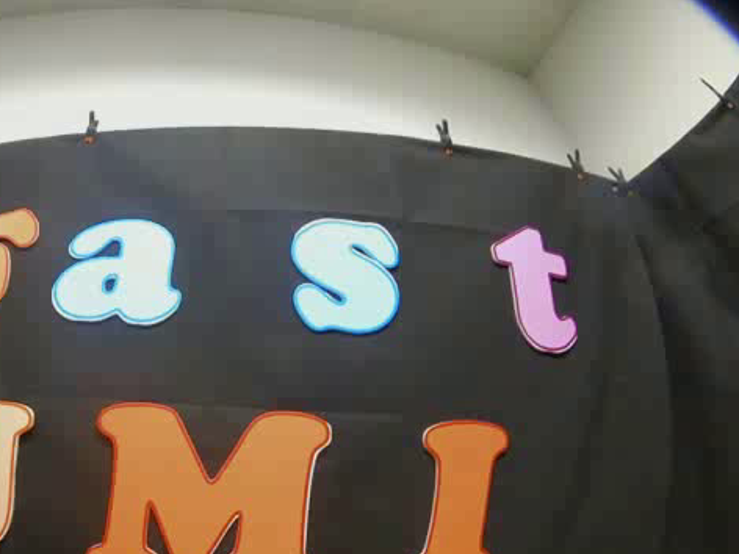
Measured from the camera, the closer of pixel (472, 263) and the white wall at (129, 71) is pixel (472, 263).
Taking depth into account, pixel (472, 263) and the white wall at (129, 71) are ninety-eight centimetres apart.
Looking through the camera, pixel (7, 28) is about one hundred nineteen centimetres away.
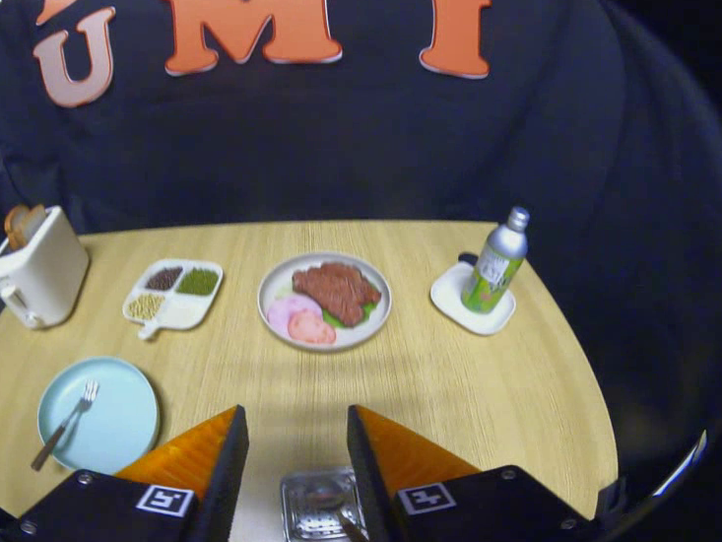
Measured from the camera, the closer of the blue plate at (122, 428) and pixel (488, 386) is the blue plate at (122, 428).
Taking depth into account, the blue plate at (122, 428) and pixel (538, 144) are ninety-eight centimetres apart.
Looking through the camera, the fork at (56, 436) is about twenty-two centimetres away.
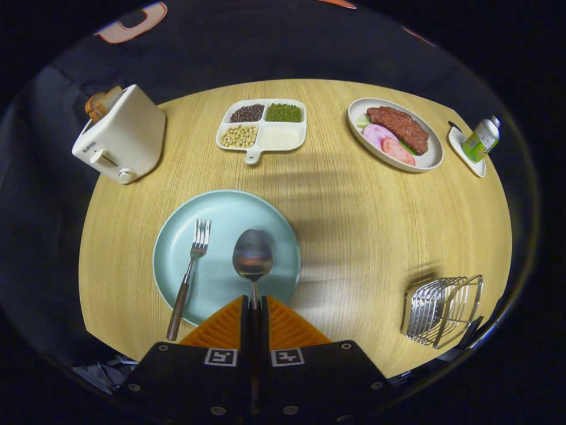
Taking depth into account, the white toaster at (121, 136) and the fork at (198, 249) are twenty-six centimetres apart.
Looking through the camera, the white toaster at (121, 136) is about twenty-two centimetres away.
